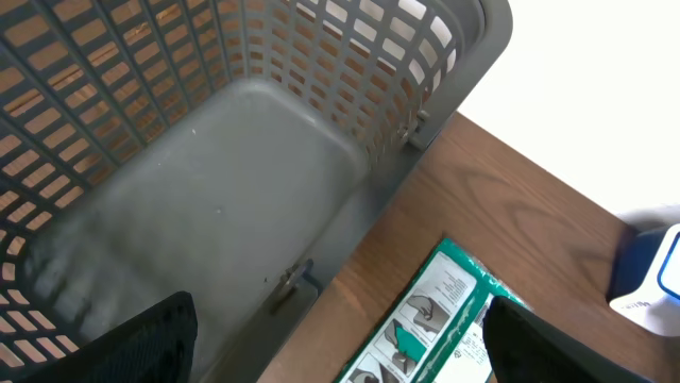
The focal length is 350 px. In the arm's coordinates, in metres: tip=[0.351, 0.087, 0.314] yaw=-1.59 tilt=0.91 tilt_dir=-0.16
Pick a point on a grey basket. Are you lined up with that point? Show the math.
Grey basket: at (114, 64)
Where the gripper would land, going straight down: (287, 345)
Gap right in the picture ≈ -0.184 m
Gap up in the picture ≈ 0.231 m
Picture right, in the arm's axes = (cos(yaw), sin(yaw)) = (cos(-1.59), sin(-1.59)) = (-0.019, -1.000)
Picture up, in the arm's axes = (-sin(yaw), cos(yaw)) = (1.000, -0.019)
Move = gap right × picture right + gap up × picture up = -0.184 × (-0.019, -1.000) + 0.231 × (1.000, -0.019) = (0.234, 0.180) m
New position = tip + move = (0.351, 0.087) + (0.234, 0.180) = (0.585, 0.267) m
Distance to move = √(0.234² + 0.180²) = 0.295 m
Lined up (within 0.02 m)? 0.295 ≥ 0.02, so no
